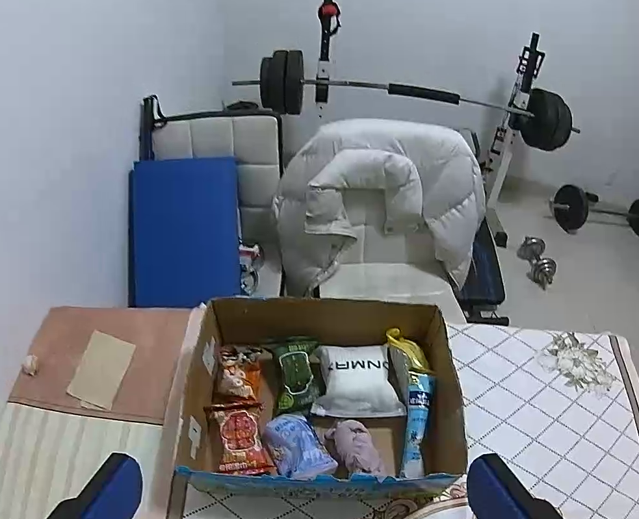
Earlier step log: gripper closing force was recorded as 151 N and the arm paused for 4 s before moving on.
nearer the camera? the green pack at <296, 379> or the white puffer jacket at <384, 184> -> the green pack
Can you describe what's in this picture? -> An open cardboard box holding several colourful packets sits on a table, with padded chairs, a puffy jacket and weightlifting equipment behind it.
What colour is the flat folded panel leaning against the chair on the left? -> The panel is blue.
For this image, determine the depth of the open cardboard box at <450, 392>. (in cm) Roughly is fine. -> around 48 centimeters
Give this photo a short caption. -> Box of packets near home weights
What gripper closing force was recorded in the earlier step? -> 151 N
